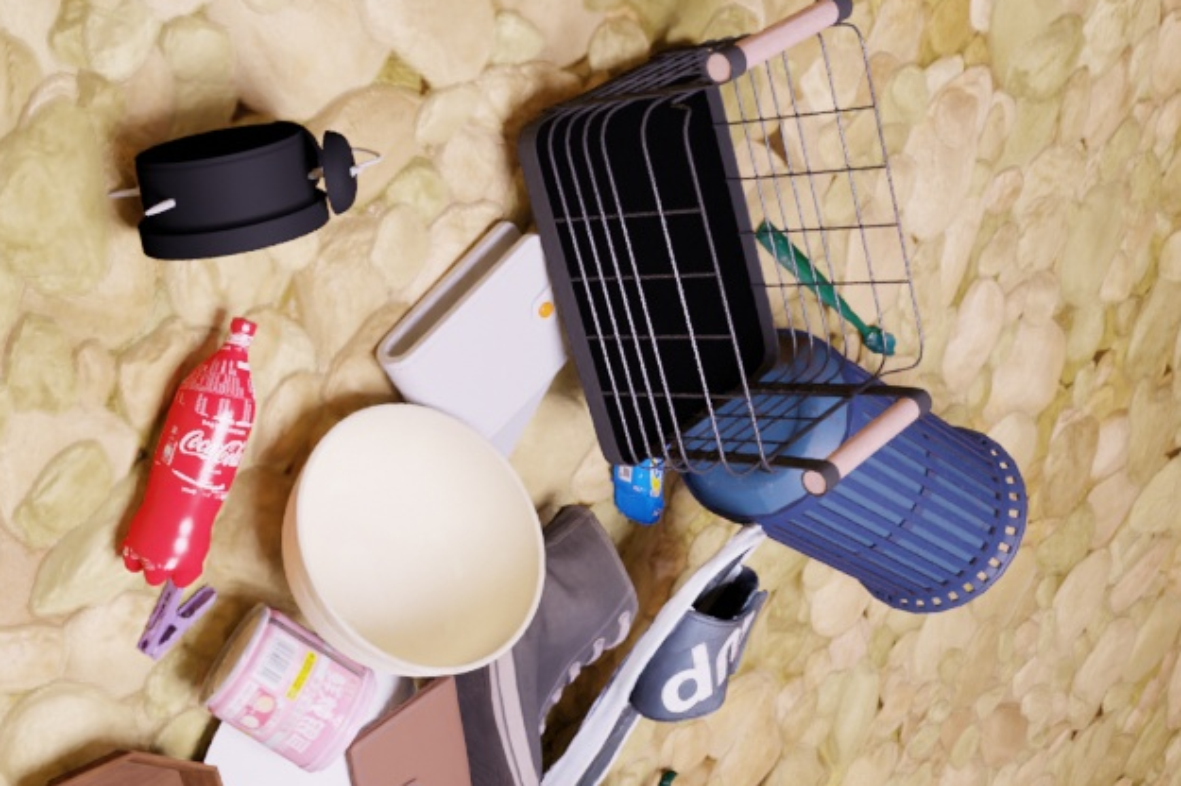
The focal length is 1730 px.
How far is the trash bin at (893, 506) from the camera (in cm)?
116.3
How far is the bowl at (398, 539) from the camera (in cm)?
94.5
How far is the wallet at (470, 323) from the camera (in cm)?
98.4
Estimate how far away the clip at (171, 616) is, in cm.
92.8
